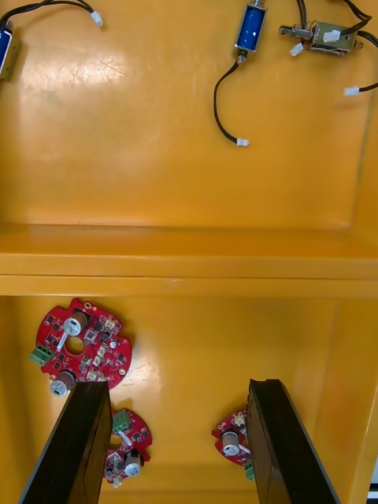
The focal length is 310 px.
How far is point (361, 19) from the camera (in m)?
0.22
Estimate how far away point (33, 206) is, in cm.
25.7
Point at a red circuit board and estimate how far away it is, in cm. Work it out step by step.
Location: (113, 366)
Edges: (37, 334), (131, 349)
Apparent size = sqrt((131 - 37)**2 + (349 - 334)**2) = 95 px
Actual size ~ 8.9 cm
Distance from the camera = focal length * actual size / apparent size = 310 * 8.9 / 95 = 29.0 cm
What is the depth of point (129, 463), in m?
0.31
